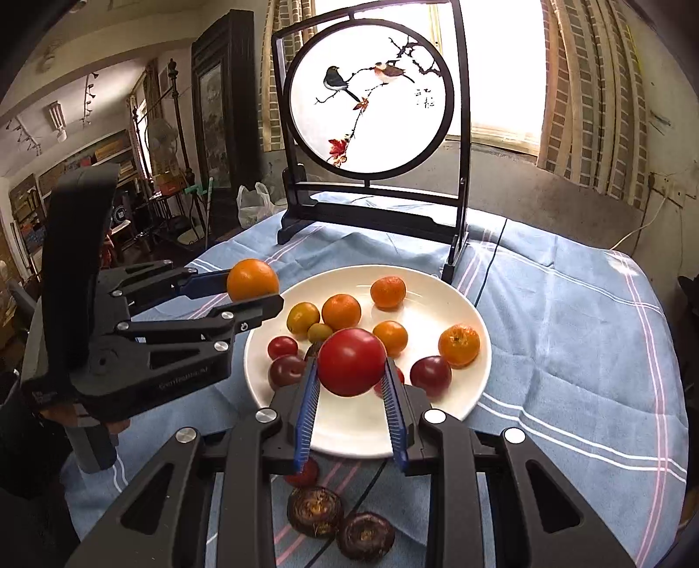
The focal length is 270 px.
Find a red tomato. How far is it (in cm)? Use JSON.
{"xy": [353, 355], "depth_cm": 10.6}
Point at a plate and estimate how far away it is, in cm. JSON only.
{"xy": [350, 427], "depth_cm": 21.9}
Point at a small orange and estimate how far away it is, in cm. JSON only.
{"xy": [251, 278], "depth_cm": 17.2}
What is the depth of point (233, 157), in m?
1.323
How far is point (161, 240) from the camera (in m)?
2.636
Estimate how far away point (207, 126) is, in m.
1.334
